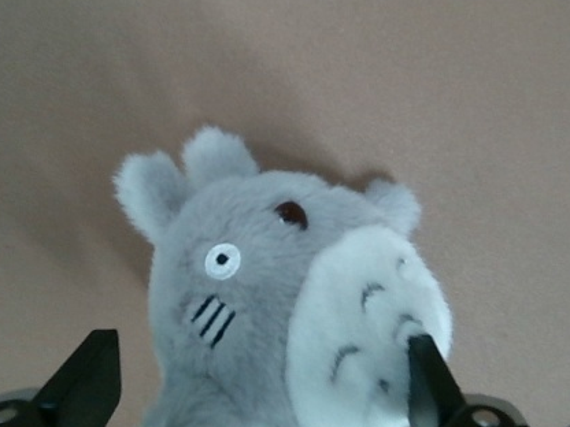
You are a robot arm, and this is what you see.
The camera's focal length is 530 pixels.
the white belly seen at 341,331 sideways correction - Right 0.02 m.
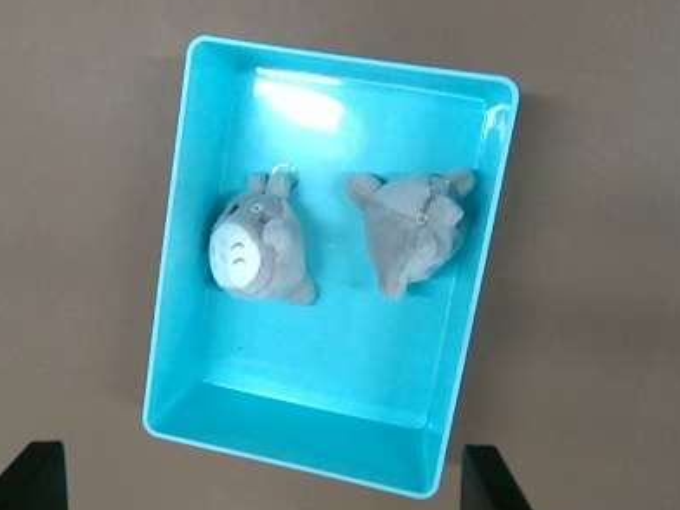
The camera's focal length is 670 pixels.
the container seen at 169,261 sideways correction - Left 0.10 m.
